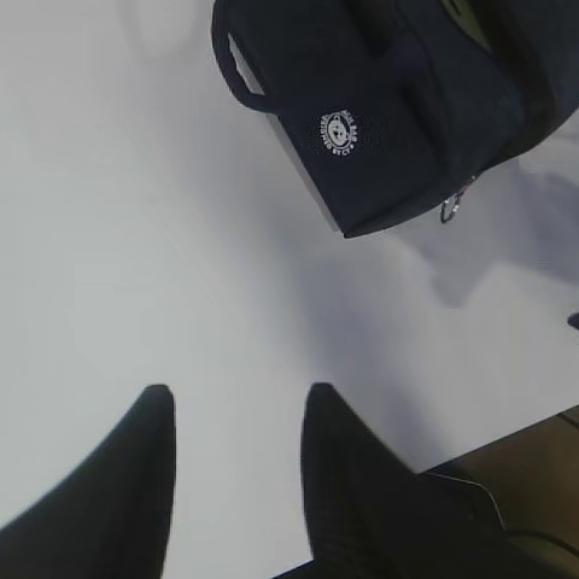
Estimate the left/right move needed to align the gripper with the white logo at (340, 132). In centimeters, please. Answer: Right by 7.4 cm.
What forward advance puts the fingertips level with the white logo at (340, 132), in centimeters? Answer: 32.9 cm.
